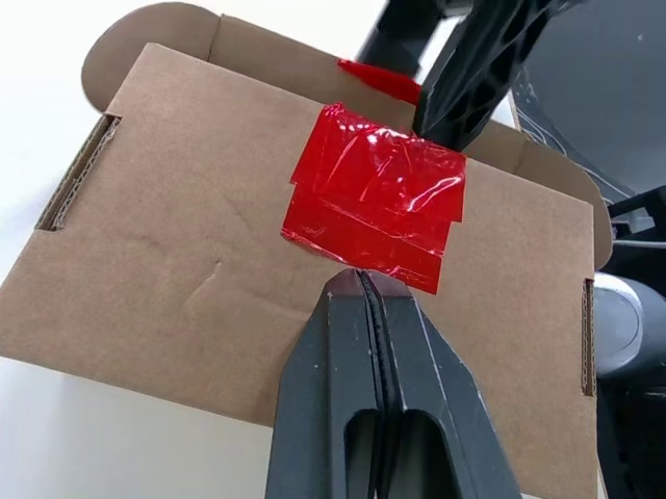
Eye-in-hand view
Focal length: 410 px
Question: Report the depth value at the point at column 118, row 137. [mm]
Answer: Roughly 108mm.

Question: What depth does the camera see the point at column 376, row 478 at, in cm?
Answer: Roughly 6.2cm.

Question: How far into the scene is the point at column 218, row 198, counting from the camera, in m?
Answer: Roughly 0.107m.

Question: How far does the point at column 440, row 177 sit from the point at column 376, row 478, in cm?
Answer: Roughly 8.8cm.

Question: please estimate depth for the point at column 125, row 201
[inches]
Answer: Roughly 4.0in.

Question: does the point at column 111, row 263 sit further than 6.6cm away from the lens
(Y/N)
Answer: Y.

